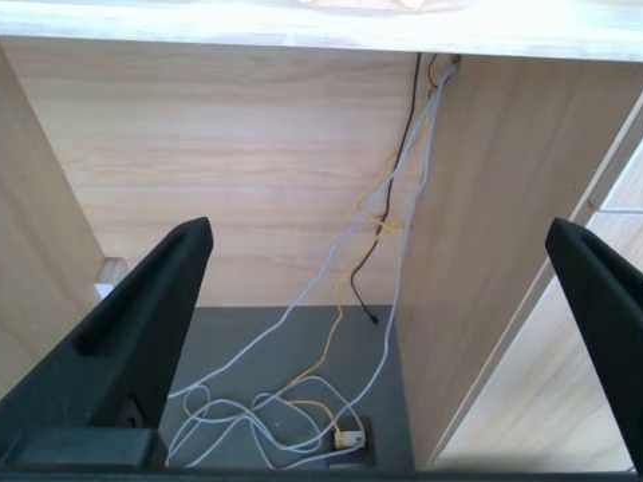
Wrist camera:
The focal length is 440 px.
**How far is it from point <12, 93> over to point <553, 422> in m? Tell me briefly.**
About 1.071 metres.

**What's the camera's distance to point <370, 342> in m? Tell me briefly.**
That's 1.197 metres.

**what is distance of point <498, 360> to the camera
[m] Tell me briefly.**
Somewhere near 0.560 metres.

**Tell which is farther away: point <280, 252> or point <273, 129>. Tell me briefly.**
That's point <280, 252>.

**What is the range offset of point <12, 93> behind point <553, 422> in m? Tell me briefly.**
It's 0.126 metres farther away.

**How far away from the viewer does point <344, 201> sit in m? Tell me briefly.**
Roughly 1.018 metres from the viewpoint.

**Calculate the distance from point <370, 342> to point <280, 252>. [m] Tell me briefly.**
Close to 0.342 metres.

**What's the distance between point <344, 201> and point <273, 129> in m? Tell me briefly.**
I'd say 0.231 metres.

